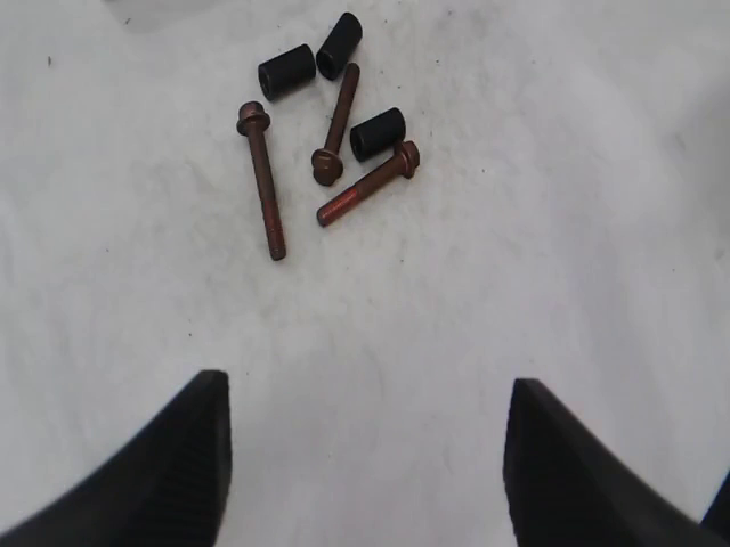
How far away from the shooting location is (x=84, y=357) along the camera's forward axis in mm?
241

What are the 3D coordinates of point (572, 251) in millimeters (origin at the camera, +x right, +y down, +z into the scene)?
(115, 1, 315)

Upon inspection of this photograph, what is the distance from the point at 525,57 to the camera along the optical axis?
36.3 cm

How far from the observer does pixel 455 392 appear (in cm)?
27.0

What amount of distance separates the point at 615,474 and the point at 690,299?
28.2 cm

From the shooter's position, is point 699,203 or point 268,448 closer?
point 268,448

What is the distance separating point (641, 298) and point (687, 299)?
3.2 centimetres

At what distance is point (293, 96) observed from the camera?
1.045 feet

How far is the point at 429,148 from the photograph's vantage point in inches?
12.90

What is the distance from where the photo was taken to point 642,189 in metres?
0.344

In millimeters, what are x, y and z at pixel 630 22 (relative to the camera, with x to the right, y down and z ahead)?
(185, -159, 398)

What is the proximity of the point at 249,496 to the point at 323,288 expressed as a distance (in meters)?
0.096

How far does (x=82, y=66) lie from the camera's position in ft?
0.946

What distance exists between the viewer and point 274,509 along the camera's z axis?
0.774ft

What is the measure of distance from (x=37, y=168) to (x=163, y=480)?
23.1cm

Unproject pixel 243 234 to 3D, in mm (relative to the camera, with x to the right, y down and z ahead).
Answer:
(-61, -8, 282)

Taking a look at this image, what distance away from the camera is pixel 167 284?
0.263m

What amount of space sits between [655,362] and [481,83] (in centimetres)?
19.0

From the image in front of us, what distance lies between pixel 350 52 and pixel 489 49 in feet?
0.308

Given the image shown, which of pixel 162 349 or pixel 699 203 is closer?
pixel 162 349
